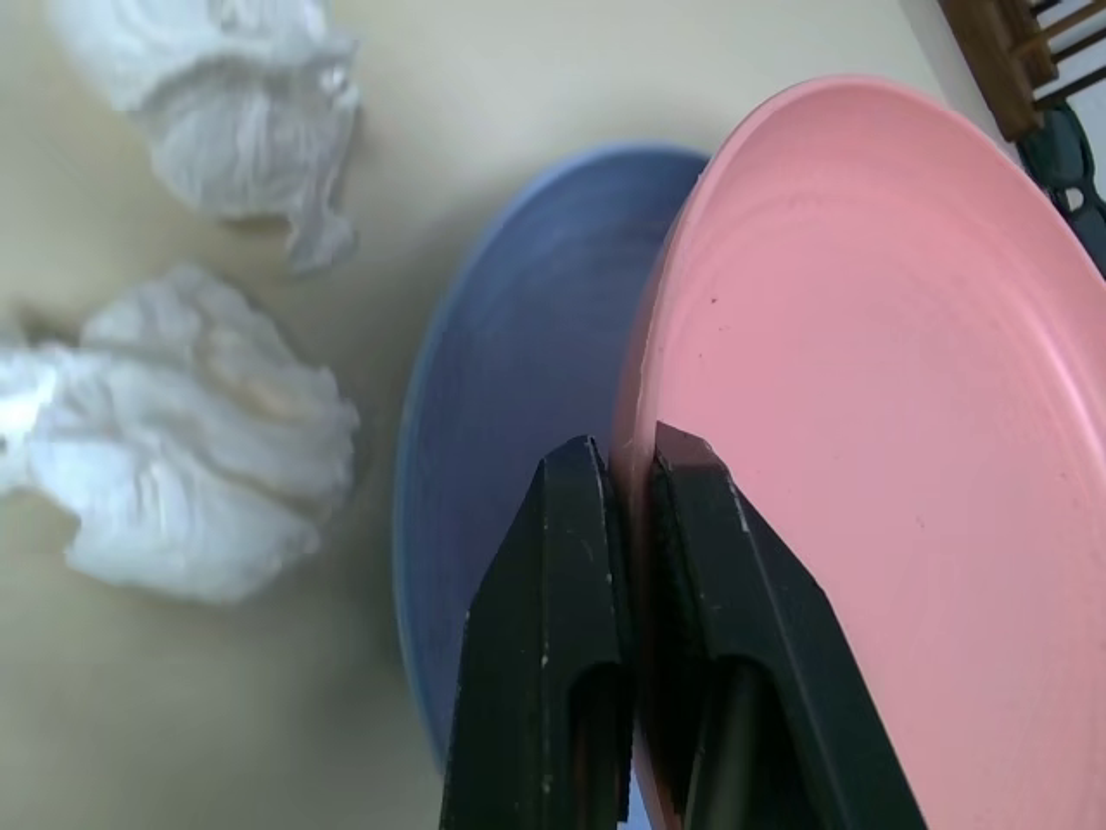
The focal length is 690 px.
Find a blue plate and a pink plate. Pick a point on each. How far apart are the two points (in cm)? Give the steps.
Blue plate: pixel (521, 362), depth ≈ 15.2 cm
Pink plate: pixel (873, 319), depth ≈ 16.7 cm
Gap in the image plane ≈ 8.7 cm
Depth gap = 16.7 - 15.2 = 1.5 cm
Distance = √(gap in the image plane² + depth gap²) = √(8.7² + 1.5²) = 8.8 cm
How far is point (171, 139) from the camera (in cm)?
12.7
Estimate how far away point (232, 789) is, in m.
0.111
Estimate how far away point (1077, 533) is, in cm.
19.3
